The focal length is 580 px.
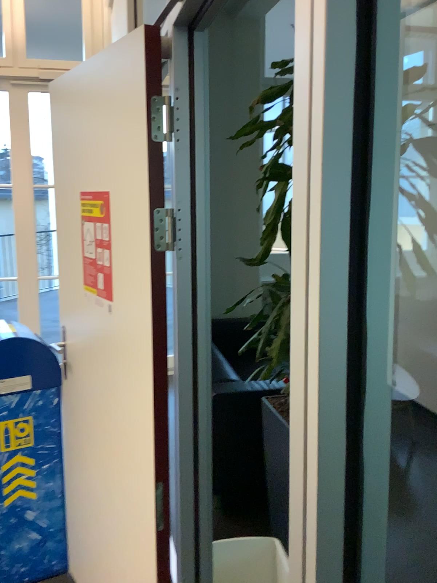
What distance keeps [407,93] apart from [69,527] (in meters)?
2.31

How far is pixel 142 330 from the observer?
170 cm

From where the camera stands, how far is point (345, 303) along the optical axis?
630 millimetres

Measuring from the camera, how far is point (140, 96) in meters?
1.59

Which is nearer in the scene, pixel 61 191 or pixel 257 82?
pixel 61 191

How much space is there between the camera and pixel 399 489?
3.25 meters

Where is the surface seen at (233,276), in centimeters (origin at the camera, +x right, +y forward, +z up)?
(12, 479, 13)

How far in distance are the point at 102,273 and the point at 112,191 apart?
0.89 ft

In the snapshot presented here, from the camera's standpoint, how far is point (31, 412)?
7.98 ft

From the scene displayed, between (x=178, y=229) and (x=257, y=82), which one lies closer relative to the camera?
(x=178, y=229)

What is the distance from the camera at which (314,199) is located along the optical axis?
63cm

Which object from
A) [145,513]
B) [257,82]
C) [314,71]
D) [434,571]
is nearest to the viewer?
[314,71]

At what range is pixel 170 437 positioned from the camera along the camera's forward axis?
5.61 ft

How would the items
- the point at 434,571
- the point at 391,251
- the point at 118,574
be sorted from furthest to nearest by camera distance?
the point at 434,571, the point at 118,574, the point at 391,251

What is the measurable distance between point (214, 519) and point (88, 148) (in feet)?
6.90

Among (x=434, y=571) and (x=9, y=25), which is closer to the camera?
(x=434, y=571)

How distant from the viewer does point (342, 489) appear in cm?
66

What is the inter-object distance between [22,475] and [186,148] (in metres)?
1.63

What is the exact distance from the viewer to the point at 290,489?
0.71 metres

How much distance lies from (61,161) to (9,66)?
2953 mm

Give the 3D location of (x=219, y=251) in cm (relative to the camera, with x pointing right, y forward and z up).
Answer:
(1, 481, 33)

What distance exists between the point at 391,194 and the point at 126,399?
1353 mm

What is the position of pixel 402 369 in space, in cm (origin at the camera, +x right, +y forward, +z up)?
(107, 338, -45)
